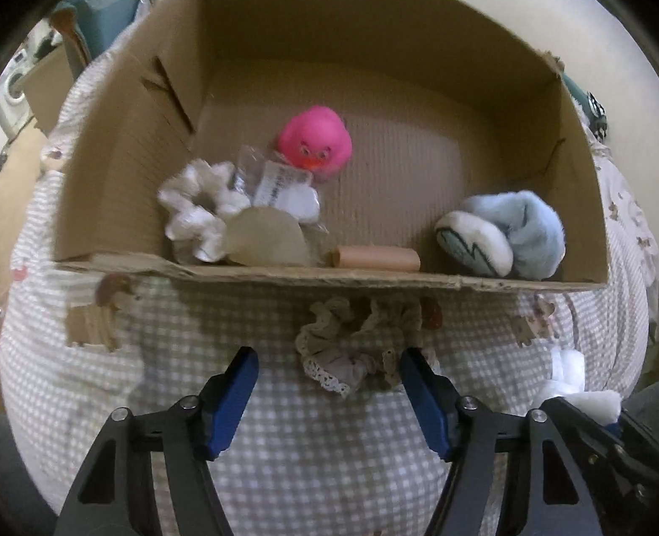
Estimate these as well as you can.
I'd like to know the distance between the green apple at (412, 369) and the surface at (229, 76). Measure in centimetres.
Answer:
This photo doesn't show any green apple.
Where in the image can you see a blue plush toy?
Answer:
(508, 235)
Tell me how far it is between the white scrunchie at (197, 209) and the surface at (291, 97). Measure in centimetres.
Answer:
About 11.4 cm.
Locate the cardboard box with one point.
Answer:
(121, 163)
